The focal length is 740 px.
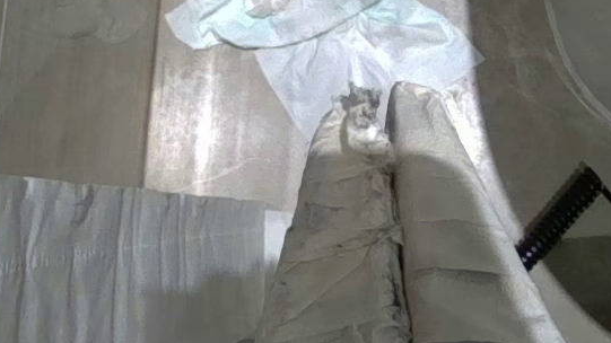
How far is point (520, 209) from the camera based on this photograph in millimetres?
627

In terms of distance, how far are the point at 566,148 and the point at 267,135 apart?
0.259 metres

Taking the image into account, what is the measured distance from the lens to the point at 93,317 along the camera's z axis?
25.2cm

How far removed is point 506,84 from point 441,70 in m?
0.059

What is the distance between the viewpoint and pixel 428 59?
0.634 meters

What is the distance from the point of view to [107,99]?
1.743ft

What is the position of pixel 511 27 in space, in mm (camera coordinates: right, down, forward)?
(181, -127, 641)

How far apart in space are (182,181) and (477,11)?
11.67 inches

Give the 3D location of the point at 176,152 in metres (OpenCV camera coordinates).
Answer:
(-0.110, -0.016, 0.635)

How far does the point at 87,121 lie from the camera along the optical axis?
19.60 inches

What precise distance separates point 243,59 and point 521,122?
247 millimetres

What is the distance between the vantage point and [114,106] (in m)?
0.549

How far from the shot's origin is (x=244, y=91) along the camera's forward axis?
640 mm

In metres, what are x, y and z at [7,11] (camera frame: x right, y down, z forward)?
(-0.153, -0.082, 0.375)

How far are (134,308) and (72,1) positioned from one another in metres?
0.239

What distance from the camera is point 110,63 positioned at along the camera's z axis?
532 millimetres

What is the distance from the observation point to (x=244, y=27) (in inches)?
25.09

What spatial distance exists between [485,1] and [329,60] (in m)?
0.148
